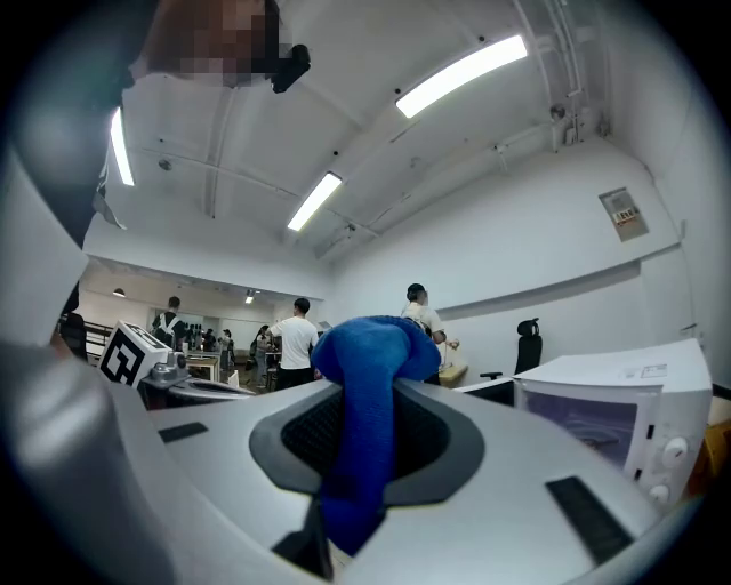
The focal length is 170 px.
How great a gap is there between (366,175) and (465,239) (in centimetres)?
157.5

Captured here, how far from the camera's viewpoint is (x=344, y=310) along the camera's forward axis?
359.9 centimetres

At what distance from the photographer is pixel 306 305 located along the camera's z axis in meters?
2.243

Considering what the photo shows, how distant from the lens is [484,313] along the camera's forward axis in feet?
5.797

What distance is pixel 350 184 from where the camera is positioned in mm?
2231

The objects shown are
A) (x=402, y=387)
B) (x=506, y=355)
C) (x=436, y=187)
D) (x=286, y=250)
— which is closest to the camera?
(x=402, y=387)

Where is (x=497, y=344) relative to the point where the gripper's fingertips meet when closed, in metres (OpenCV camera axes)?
(1.440, 0.516, 1.507)

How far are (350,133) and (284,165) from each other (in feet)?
3.274

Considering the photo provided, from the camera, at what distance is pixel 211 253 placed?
244.7cm

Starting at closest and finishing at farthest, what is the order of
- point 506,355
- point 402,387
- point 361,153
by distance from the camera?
point 402,387 → point 506,355 → point 361,153

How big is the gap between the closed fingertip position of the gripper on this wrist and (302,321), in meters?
2.209

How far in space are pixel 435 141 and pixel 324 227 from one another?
7.991 feet

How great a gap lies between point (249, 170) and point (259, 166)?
0.629 ft

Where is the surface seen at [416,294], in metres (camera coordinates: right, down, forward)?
(0.520, 0.009, 1.834)

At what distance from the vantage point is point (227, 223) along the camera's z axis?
2662mm

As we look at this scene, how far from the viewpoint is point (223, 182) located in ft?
6.348

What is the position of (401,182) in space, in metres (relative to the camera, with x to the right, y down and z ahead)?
(0.471, -1.597, 2.198)

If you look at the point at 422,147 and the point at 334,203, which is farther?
the point at 334,203

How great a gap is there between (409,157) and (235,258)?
334.1 cm

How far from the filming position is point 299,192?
7.941 feet

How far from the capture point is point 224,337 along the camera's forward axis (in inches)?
163.54

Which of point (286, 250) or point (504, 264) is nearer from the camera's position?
point (504, 264)

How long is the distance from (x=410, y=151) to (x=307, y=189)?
161.4 cm

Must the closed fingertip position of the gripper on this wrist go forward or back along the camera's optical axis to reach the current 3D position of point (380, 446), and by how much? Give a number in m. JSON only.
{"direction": "back", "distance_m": 0.032}

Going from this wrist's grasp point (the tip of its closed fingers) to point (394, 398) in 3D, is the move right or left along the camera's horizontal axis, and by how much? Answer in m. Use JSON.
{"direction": "right", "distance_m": 0.022}

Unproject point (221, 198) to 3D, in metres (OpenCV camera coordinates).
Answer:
(-2.555, -1.649, 2.206)
